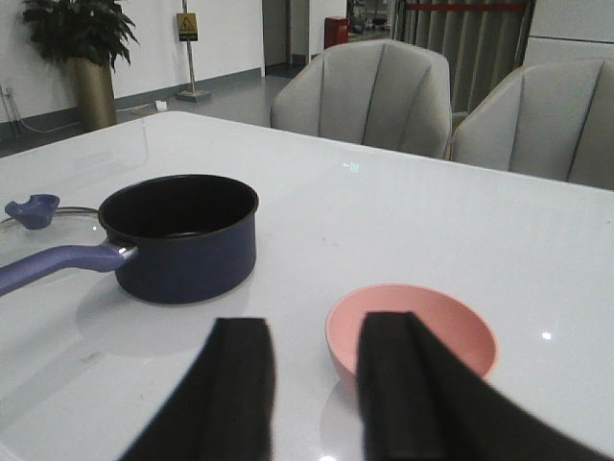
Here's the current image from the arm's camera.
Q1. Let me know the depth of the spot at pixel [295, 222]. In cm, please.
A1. roughly 67.4 cm

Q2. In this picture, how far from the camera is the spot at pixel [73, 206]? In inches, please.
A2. roughly 27.7 in

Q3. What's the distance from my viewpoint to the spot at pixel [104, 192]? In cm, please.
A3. roughly 76.5 cm

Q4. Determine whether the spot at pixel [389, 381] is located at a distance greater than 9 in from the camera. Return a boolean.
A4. false

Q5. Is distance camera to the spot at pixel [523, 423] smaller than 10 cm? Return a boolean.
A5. true

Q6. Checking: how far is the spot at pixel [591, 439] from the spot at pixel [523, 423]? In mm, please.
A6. roughly 366 mm

